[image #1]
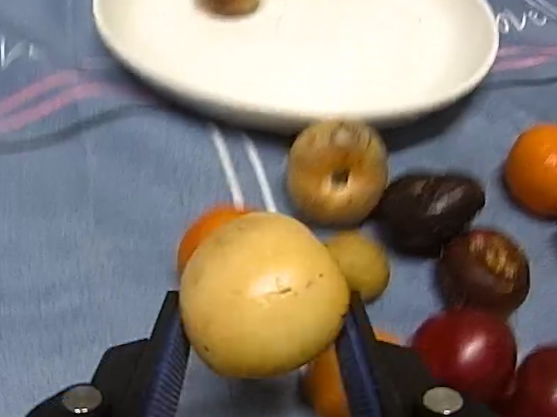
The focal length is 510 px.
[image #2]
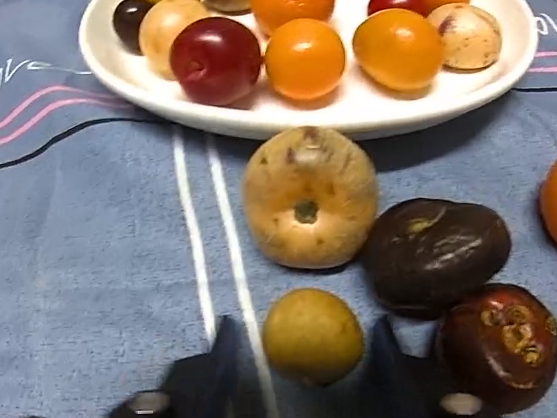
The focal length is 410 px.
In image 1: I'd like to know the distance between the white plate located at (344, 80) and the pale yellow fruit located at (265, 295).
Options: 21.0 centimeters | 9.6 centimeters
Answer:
21.0 centimeters
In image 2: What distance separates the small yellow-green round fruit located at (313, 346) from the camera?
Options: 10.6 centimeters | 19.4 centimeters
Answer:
10.6 centimeters
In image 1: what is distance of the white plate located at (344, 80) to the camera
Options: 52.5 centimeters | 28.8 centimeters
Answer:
28.8 centimeters
